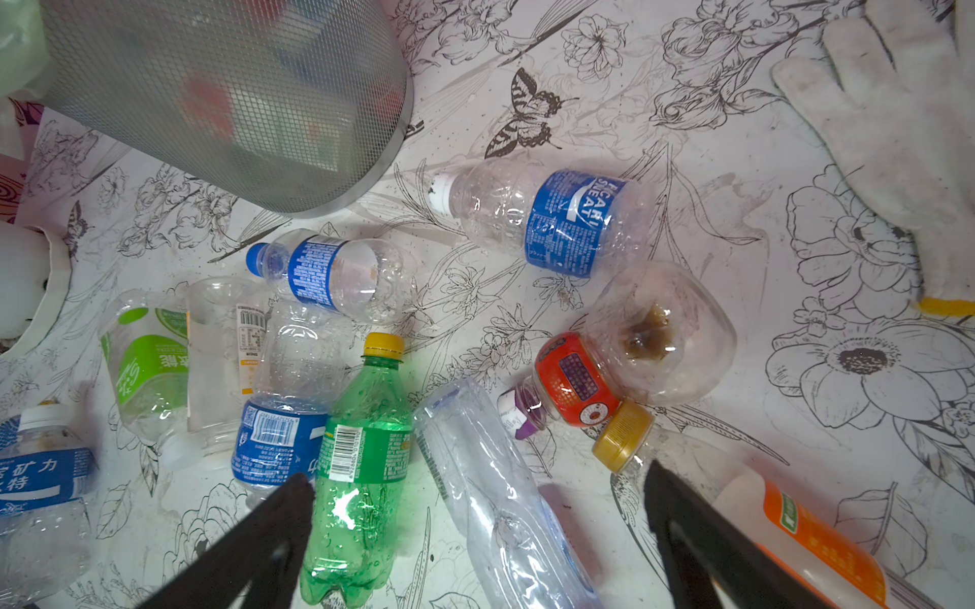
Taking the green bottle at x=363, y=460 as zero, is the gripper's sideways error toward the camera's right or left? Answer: right
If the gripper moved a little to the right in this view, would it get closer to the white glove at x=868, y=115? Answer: yes
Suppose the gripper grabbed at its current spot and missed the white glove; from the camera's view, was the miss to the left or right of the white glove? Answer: left
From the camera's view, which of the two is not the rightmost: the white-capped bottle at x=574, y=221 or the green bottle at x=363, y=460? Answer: the green bottle
